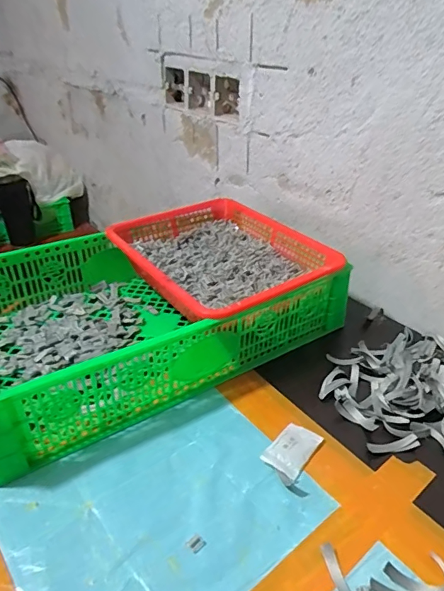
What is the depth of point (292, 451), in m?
0.459
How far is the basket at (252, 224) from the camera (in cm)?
66.1
